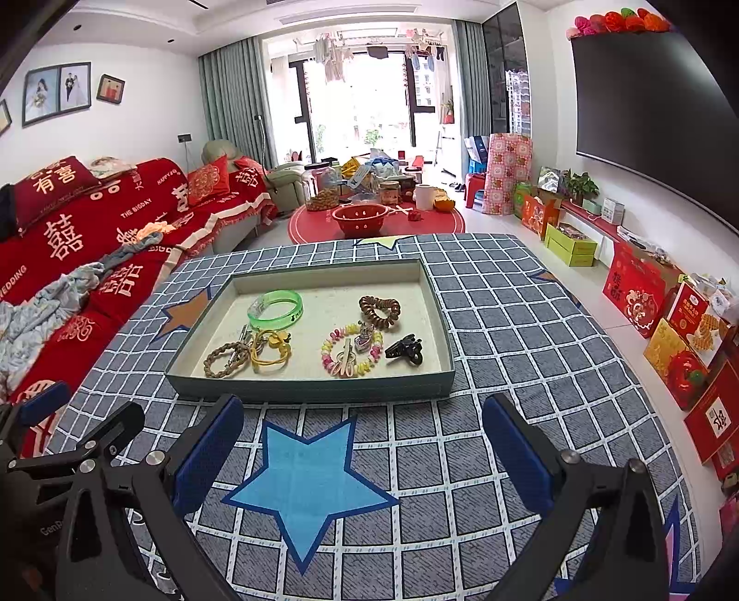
Point <348, 376> appears at a camera distance of 26.0 centimeters.
Relative to the camera, point <491, 385> sits at a depth of 24.2 centimeters.
Seen from the camera, point <312, 117> lies at a depth of 373.6 centimeters.
Relative to the camera, point <396, 142> sits at a depth of 404.5 centimeters.
Between point <482, 214> and point <420, 275>, the more distant from the lens is point <482, 214>.
The straight-line distance between point <312, 117> and point <491, 385> is 487.2 centimeters.
Along the camera's viewing axis, point <205, 328> is 32.9 centimeters out.
distance from point <205, 328> to point <420, 275> is roughly 29.9 centimeters
